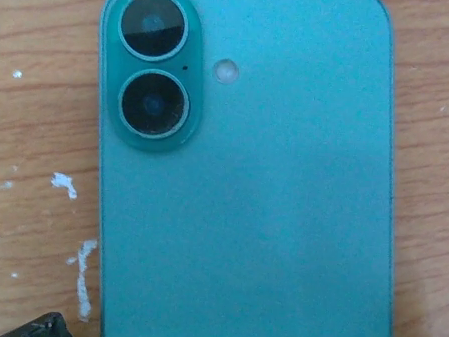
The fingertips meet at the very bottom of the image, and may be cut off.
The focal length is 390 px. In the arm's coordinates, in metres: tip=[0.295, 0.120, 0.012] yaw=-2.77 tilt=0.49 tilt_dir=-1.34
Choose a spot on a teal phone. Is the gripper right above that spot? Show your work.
Teal phone: at (247, 90)
Going straight down, the gripper lands at: (262, 336)
Offset right in the image ≈ -0.003 m
Offset up in the image ≈ 0.059 m
Image right, in the arm's axes = (cos(yaw), sin(yaw)) = (cos(-2.77), sin(-2.77)) = (-0.932, -0.363)
Image up, in the arm's axes = (-sin(yaw), cos(yaw)) = (0.363, -0.932)
Move = offset right × image right + offset up × image up = -0.003 × (-0.932, -0.363) + 0.059 × (0.363, -0.932) = (0.024, -0.054) m
New position = tip + move = (0.295, 0.120) + (0.024, -0.054) = (0.319, 0.066) m
Length of the move = √(0.024² + (-0.054)²) = 0.059 m
Lined up (within 0.02 m)? 0.059 ≥ 0.02, so no
